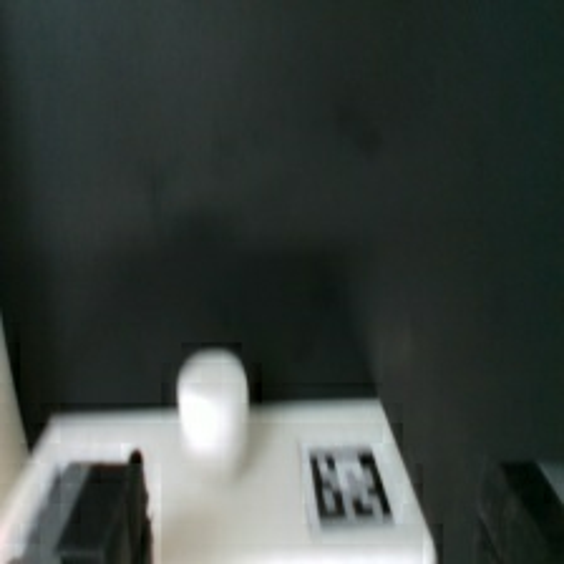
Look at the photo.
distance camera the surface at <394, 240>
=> Estimated at 131 mm.
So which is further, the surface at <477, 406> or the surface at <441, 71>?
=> The surface at <477, 406> is the farther one.
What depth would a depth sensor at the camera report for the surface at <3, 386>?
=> Looks like 125 mm.
